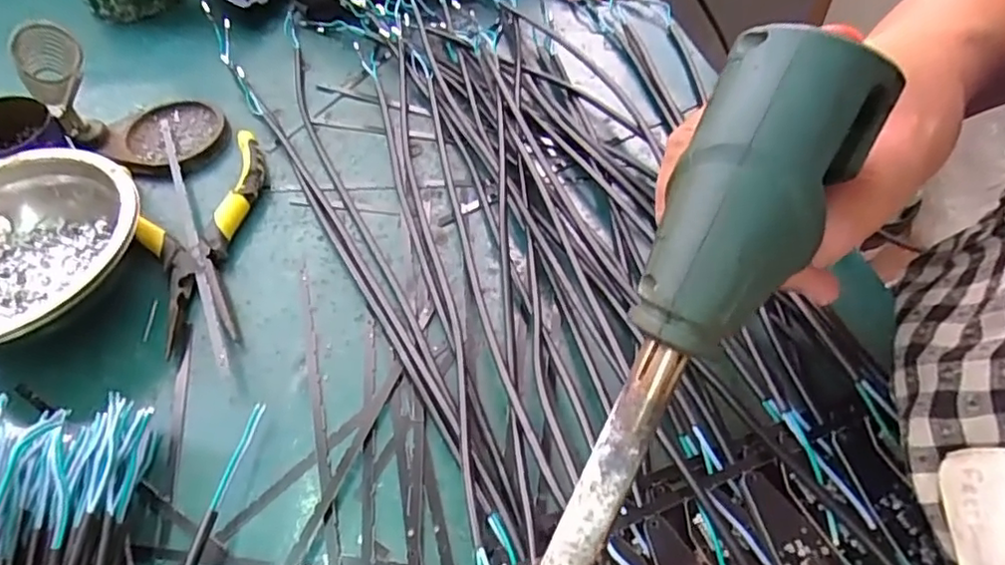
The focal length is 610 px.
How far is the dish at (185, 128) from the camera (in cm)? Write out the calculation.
Endpoints: (101, 152), (226, 118)
Real size ≈ 8.6 cm
Size in pixels = √((226 − 101)² + (152 − 118)²) = 130 px
Distance = focal length × real size ÷ size in pixels = 610 × 8.6 ÷ 130 = 40.4 cm
